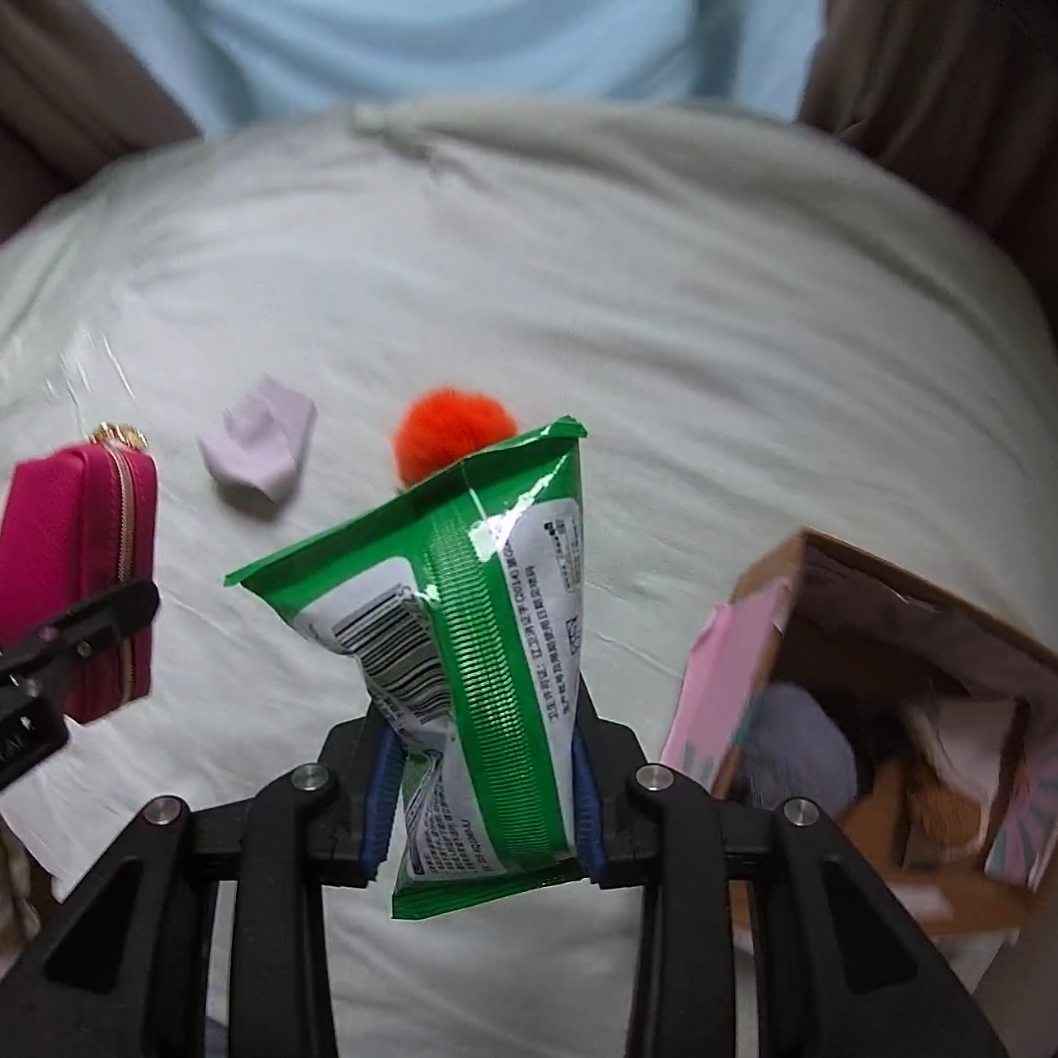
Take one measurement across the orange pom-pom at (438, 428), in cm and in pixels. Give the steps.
True size ≈ 6.3 cm
Edge pixels: (393, 451), (497, 400)
Size in pixels = sqrt((497 - 393)^2 + (451 - 400)^2) = 116 px
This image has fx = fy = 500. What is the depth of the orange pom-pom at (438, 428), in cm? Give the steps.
Distance from the camera = focal length * true size / size in pixels = 500 * 6.3 / 116 = 27.2 cm
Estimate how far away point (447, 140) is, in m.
0.381
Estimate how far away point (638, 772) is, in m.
0.079
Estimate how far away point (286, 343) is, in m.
0.371
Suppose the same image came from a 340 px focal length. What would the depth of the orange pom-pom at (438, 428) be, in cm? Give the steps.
Distance from the camera = focal length * true size / size in pixels = 340 * 6.3 / 116 = 18.5 cm
